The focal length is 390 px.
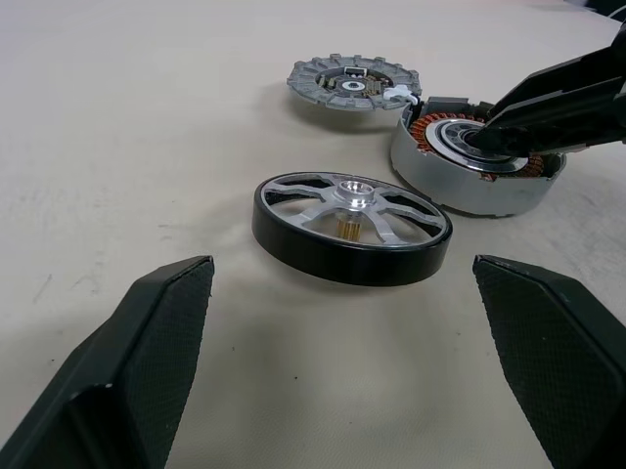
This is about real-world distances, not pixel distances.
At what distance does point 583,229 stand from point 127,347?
231 mm

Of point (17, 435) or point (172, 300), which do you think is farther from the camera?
point (172, 300)

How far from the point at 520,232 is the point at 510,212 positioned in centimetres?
1.2

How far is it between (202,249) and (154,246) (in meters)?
0.021

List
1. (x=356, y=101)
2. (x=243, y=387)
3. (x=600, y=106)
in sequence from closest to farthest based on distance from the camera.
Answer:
1. (x=243, y=387)
2. (x=600, y=106)
3. (x=356, y=101)

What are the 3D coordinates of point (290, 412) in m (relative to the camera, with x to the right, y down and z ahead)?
(-0.006, 0.057, 0.123)

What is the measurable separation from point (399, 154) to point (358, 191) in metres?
0.070

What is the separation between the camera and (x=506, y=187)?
0.189m

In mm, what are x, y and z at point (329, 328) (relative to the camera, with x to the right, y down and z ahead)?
(7, 35, 147)

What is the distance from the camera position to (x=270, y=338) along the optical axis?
5.56 inches

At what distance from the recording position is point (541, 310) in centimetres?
7.4

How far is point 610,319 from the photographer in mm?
66

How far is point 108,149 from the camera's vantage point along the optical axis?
0.216 m

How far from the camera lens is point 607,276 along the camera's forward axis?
18.3 centimetres

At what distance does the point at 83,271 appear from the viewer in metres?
0.155

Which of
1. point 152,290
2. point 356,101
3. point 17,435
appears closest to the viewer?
point 17,435

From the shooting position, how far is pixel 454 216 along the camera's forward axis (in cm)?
20.5

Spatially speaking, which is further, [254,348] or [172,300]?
[254,348]

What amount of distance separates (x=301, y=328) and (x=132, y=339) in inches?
3.52

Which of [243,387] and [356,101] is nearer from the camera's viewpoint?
[243,387]

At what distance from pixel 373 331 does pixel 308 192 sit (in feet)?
0.202

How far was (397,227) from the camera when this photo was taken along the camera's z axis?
0.532 feet

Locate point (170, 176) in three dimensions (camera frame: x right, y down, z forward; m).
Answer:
(-0.074, -0.032, 0.204)
